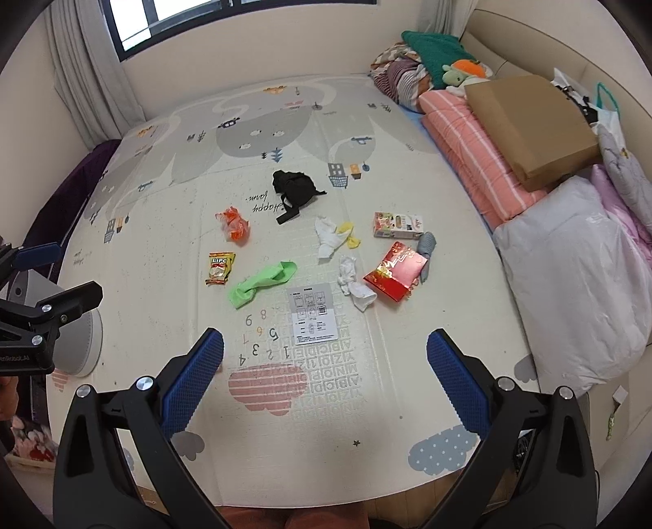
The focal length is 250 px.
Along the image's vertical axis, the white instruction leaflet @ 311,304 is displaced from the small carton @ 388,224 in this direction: down.
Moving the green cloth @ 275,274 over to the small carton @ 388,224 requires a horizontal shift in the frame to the right.
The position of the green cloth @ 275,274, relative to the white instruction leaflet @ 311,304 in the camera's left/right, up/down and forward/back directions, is 7.6 centimeters to the left, 6.2 centimeters up and 0.3 centimeters forward.
